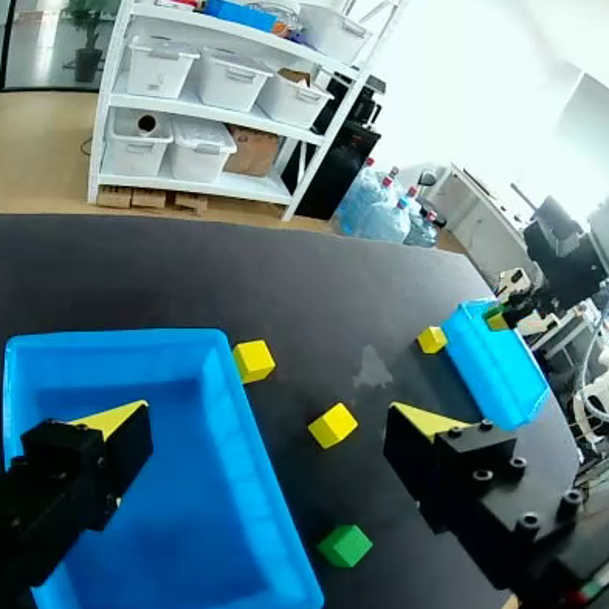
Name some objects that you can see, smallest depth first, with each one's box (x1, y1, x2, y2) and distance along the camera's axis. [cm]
green cube: [318, 525, 372, 567]; 20.4 cm
yellow cube: [308, 403, 358, 449]; 28.4 cm
yellow cube: [232, 339, 276, 384]; 30.0 cm
blue plastic tray: [442, 299, 550, 429]; 37.0 cm
yellow cube: [417, 327, 448, 355]; 44.3 cm
clear plastic storage bin: [127, 36, 200, 99]; 102.5 cm
clear plastic storage bin: [299, 3, 372, 64]; 109.2 cm
clear plastic storage bin: [198, 48, 273, 112]; 117.1 cm
white storage shelf: [110, 73, 324, 146]; 117.6 cm
clear plastic storage bin: [102, 110, 174, 177]; 129.0 cm
clear plastic storage bin: [257, 74, 333, 129]; 135.1 cm
clear plastic storage bin: [170, 116, 237, 183]; 139.0 cm
cardboard box: [223, 124, 279, 177]; 165.1 cm
large plastic water bottle: [360, 198, 411, 243]; 170.8 cm
white storage shelf: [99, 160, 291, 206]; 177.8 cm
large plastic water bottle: [335, 157, 380, 234]; 200.0 cm

